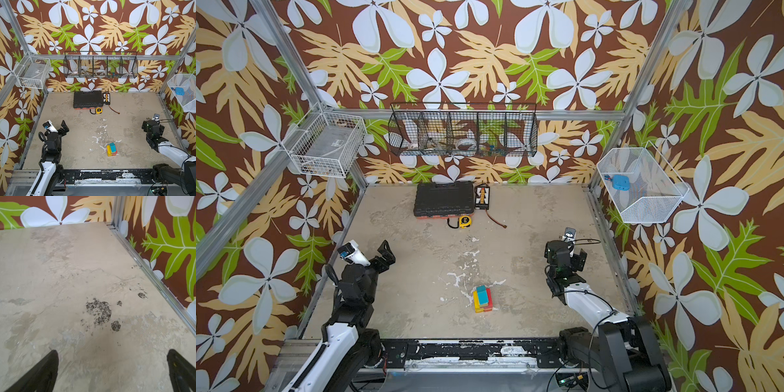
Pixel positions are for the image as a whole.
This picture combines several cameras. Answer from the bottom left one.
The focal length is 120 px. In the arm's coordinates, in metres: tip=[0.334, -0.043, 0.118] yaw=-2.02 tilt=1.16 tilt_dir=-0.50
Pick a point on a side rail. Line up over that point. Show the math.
Side rail: at (179, 307)
Going straight down, the gripper lands at: (103, 374)
Gap right in the picture ≈ 0.198 m
Gap up in the picture ≈ 0.141 m
Picture right, in the arm's axes = (cos(yaw), sin(yaw)) = (cos(-2.02), sin(-2.02)) = (-0.434, -0.901)
Picture up, in the arm's axes = (-sin(yaw), cos(yaw)) = (0.901, -0.434)
Move = gap right × picture right + gap up × picture up = 0.198 × (-0.434, -0.901) + 0.141 × (0.901, -0.434) = (0.041, -0.240) m
Target = tip + move = (0.334, -0.043) + (0.041, -0.240) = (0.375, -0.283) m
Distance to move = √(0.041² + (-0.240)²) = 0.243 m
Already lined up (within 0.02 m)? 0.243 ≥ 0.02, so no
